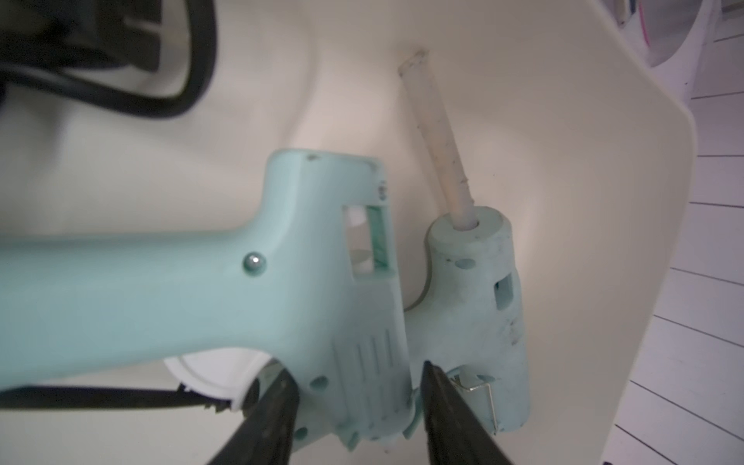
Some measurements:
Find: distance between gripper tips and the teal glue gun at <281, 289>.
0.047 metres.
